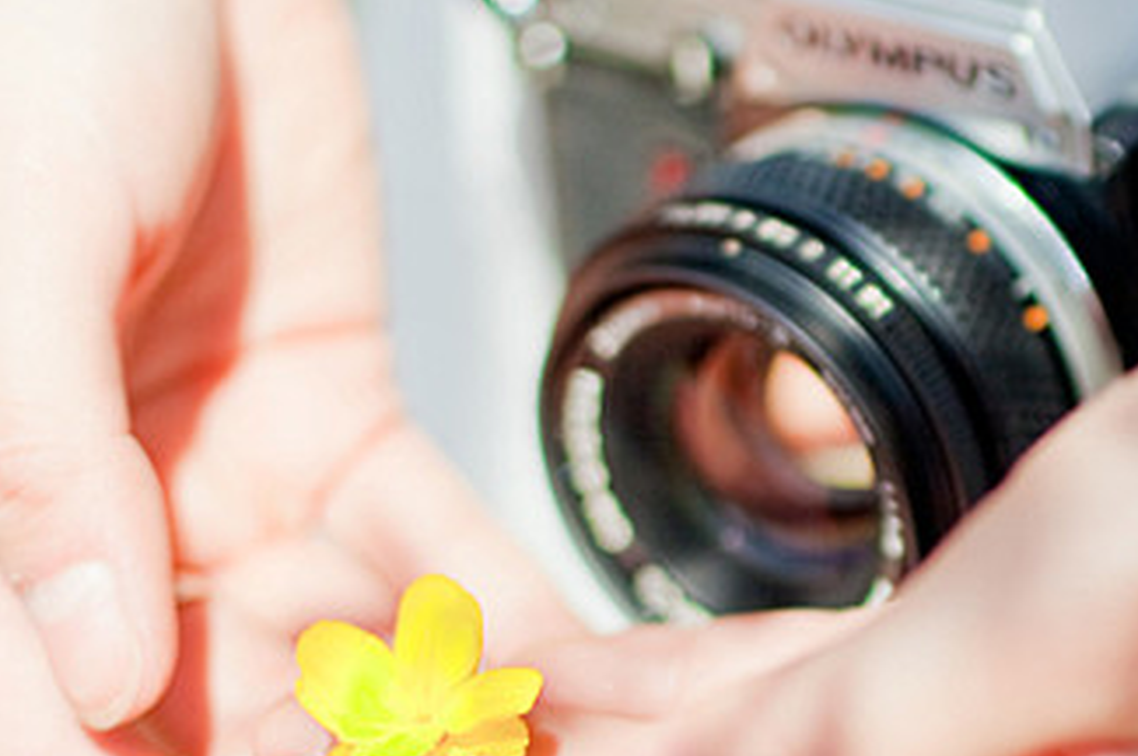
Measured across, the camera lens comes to 5.9 centimetres.
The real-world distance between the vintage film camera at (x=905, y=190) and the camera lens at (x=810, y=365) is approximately 3.0 centimetres.
